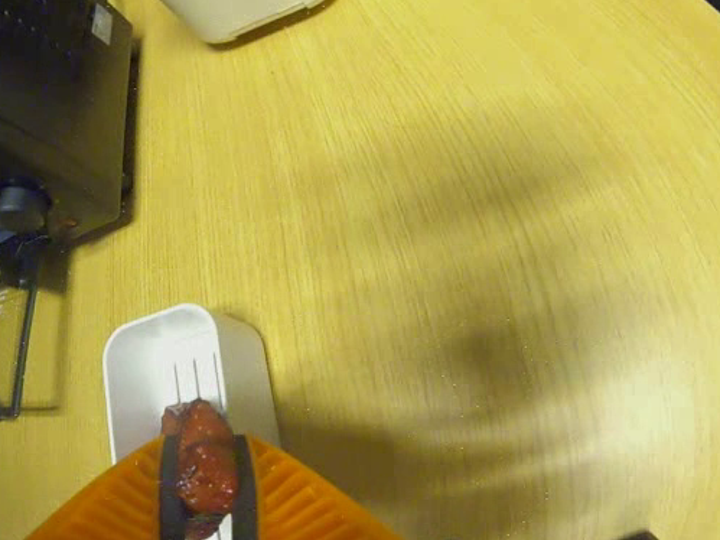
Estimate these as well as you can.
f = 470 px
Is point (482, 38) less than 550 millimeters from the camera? yep
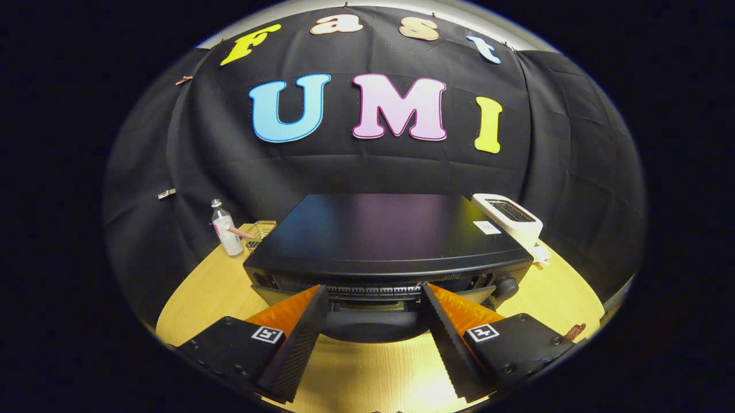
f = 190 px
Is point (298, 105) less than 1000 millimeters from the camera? yep
